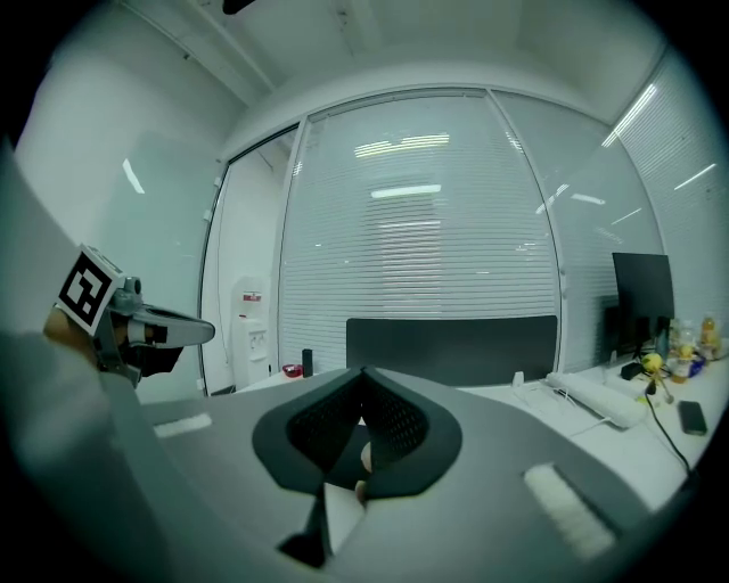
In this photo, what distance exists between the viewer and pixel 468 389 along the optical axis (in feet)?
1.585

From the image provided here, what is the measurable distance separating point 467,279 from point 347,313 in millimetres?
473

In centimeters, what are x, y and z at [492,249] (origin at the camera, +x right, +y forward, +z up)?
(47.5, 54.3, 13.2)

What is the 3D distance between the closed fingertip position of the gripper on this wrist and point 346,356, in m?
0.569

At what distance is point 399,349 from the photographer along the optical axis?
57.5 centimetres

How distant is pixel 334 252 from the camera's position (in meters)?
0.730

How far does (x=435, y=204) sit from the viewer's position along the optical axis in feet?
2.036

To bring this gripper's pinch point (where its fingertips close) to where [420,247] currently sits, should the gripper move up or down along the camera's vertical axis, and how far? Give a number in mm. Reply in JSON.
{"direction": "up", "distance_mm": 197}

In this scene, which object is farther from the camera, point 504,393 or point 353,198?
point 353,198

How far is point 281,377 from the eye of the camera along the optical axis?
2.028 feet

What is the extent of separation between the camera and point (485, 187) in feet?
1.845

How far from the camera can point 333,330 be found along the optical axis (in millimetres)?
698

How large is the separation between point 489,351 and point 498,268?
0.972ft

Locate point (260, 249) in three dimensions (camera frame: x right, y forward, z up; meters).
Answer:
(-1.318, 1.983, 0.456)

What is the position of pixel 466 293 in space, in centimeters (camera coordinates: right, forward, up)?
(36.6, 56.2, -2.7)

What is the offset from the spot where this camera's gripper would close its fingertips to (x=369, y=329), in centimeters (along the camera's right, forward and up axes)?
(2.8, 50.6, -10.7)

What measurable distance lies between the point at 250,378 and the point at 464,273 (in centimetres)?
208.7

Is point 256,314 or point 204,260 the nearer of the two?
point 204,260

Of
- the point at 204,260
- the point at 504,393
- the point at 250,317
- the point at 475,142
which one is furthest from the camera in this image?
the point at 250,317

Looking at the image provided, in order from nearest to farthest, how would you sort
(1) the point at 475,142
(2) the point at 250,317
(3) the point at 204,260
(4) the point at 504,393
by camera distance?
1. (4) the point at 504,393
2. (1) the point at 475,142
3. (3) the point at 204,260
4. (2) the point at 250,317

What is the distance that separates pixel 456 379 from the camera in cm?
50.7

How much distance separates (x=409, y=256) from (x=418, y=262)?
4.1 cm

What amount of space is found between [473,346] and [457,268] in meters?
0.280

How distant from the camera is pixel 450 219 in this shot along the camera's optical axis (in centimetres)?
60.0

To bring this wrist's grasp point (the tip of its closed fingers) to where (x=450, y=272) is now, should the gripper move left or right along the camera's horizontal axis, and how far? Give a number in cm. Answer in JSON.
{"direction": "right", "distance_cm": 32.1}

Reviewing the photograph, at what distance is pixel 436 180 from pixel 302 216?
2.120 feet

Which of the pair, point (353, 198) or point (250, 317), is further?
point (250, 317)
